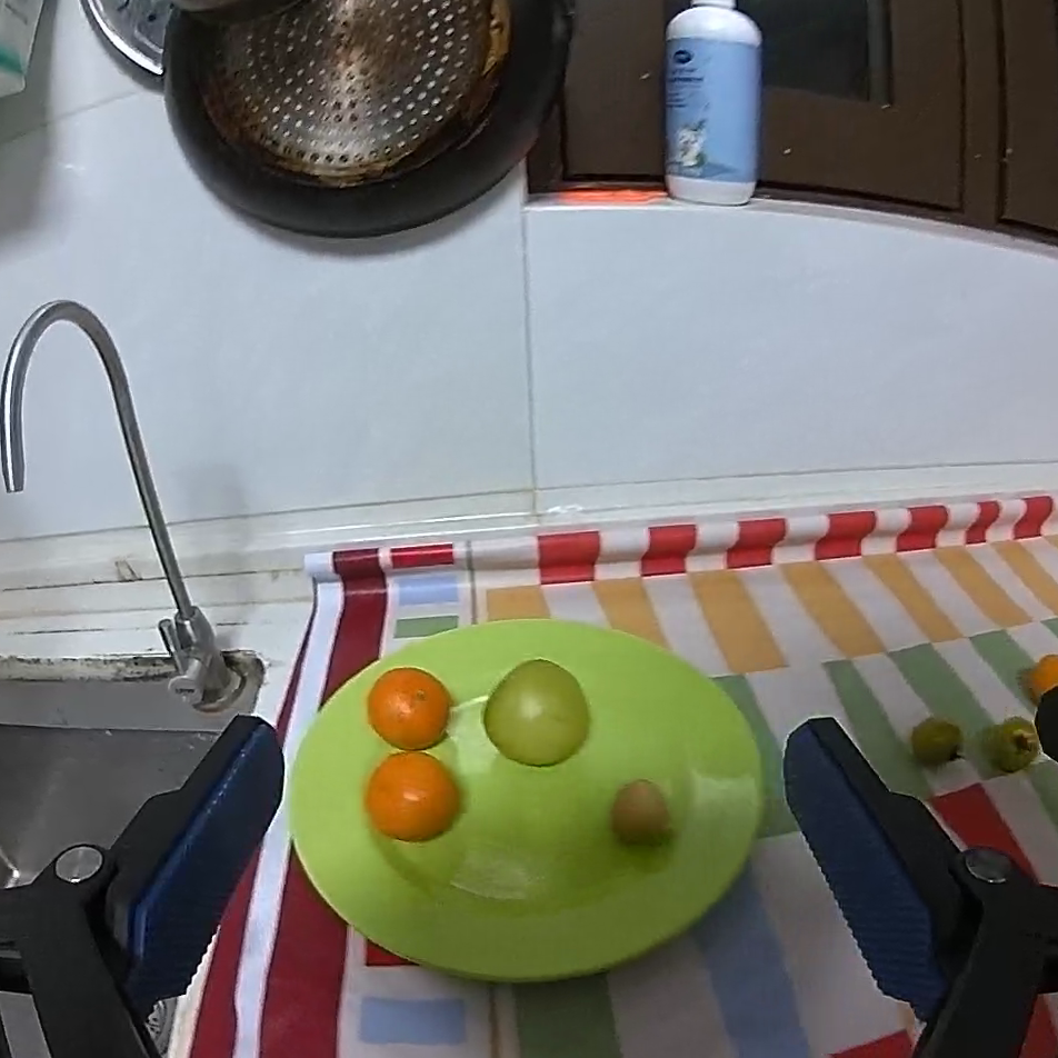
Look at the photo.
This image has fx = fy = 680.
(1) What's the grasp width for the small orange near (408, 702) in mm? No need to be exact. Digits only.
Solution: 41
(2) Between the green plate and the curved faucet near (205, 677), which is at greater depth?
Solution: curved faucet
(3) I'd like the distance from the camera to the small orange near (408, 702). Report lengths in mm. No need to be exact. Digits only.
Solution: 319
